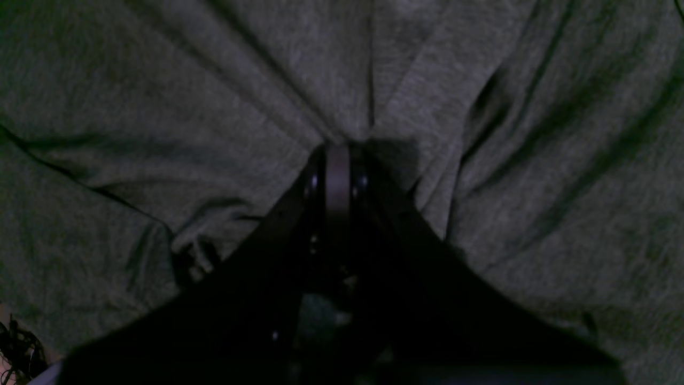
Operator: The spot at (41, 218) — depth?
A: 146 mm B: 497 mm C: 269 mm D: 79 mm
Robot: A
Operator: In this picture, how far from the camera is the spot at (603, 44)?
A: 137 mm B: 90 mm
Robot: B
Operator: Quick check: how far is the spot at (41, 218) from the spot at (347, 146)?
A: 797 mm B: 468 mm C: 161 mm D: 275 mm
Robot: C
